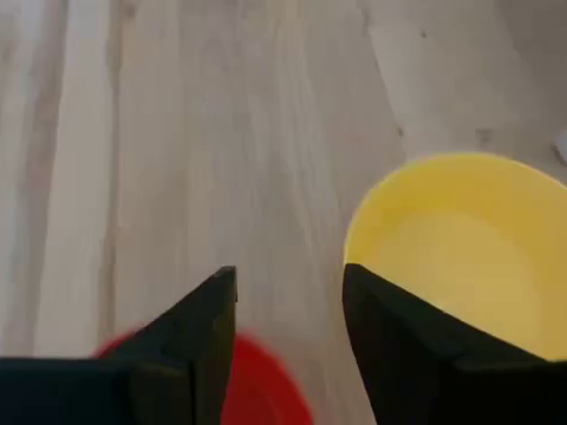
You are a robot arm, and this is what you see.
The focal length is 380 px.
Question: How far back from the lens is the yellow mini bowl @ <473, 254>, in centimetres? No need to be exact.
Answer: 21 cm

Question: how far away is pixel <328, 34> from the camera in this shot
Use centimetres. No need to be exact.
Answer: 28 cm

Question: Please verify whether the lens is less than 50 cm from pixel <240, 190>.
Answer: yes

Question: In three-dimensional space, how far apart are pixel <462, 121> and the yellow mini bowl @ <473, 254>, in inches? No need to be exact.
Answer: 4 in

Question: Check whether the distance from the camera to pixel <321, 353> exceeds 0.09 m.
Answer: yes

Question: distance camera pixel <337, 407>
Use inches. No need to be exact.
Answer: 8 in

